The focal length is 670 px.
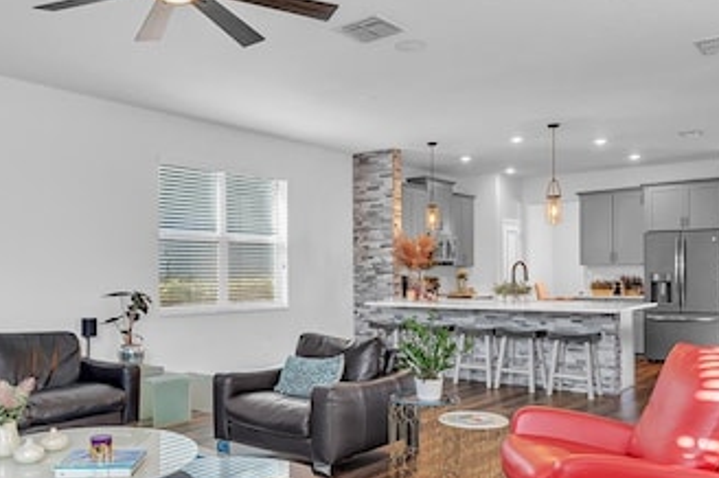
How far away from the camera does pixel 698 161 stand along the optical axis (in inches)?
370

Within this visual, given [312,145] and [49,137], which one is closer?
[49,137]

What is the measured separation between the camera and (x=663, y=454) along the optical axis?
2719 millimetres

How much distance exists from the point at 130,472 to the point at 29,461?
21.9 inches

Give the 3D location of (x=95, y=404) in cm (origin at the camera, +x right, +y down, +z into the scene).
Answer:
(-186, 117, 450)

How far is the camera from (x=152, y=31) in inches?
124

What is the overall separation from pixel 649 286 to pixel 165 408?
6.92 m

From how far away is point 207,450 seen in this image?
4.51 meters

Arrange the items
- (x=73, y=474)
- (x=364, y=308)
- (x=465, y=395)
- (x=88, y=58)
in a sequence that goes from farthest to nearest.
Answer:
(x=364, y=308), (x=465, y=395), (x=88, y=58), (x=73, y=474)

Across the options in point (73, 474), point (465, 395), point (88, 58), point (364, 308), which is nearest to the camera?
point (73, 474)

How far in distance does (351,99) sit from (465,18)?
1.89 meters

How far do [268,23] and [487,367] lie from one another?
462 centimetres

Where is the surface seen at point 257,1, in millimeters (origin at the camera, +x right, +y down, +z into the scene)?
(-435, -990, 2833)

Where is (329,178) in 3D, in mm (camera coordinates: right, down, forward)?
(-379, -713, 8129)

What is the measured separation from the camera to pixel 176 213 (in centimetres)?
637

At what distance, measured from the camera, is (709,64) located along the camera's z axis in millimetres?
5169

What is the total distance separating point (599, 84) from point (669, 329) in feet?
15.6

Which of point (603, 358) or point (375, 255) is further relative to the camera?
point (375, 255)

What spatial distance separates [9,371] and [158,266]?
5.92 ft

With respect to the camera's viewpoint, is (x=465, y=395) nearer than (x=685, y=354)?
No

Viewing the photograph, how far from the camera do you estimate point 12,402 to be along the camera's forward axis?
3.01 metres

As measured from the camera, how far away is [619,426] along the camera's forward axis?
311cm

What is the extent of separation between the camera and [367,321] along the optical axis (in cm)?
835
